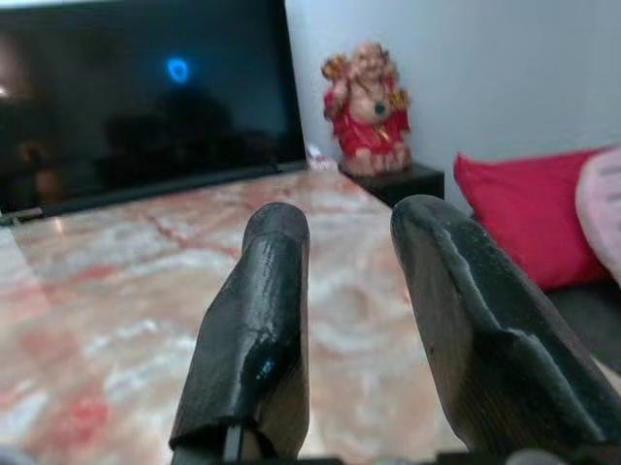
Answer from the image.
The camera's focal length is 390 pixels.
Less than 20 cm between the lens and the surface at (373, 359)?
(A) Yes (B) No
B
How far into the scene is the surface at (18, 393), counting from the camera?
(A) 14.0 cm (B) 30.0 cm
B
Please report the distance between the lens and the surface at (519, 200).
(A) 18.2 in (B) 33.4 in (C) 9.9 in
B
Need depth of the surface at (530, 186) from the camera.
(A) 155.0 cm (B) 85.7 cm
B
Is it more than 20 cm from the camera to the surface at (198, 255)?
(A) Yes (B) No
A
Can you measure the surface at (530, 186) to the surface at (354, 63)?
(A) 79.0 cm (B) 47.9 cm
A
